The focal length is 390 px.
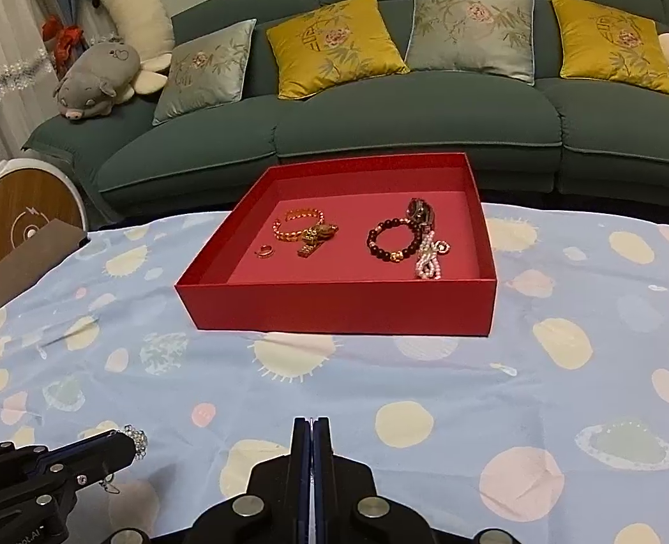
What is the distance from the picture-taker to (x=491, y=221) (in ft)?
1.251

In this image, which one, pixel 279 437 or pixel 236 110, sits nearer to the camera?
pixel 279 437

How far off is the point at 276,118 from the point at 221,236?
75.7 centimetres

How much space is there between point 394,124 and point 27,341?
32.90 inches

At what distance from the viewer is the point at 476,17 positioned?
991mm

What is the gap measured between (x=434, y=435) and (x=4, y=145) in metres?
1.880

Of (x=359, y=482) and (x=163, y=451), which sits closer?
(x=359, y=482)

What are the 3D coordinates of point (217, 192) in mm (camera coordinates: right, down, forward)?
(-343, -244, 1126)

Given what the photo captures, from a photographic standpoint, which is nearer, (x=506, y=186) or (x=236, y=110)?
(x=506, y=186)

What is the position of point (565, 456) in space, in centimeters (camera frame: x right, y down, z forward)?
(13.4, 9.9, 17.7)

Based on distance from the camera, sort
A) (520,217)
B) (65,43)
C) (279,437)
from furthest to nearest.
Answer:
(65,43), (520,217), (279,437)

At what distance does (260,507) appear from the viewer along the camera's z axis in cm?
7.2

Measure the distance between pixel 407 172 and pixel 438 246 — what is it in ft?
0.446

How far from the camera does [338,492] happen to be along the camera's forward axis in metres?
0.082

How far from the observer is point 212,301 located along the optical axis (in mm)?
298

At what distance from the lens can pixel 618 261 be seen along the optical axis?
0.981 ft

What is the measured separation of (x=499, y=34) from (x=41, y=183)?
1.524 m

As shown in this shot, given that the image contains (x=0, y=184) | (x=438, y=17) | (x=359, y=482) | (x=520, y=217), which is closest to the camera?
(x=359, y=482)

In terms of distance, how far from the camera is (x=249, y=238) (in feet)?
1.384

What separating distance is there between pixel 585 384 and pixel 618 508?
8.8 cm

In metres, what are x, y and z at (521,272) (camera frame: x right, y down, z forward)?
(0.159, -0.004, 0.310)

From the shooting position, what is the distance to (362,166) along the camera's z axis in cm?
45.7

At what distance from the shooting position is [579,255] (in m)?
0.314
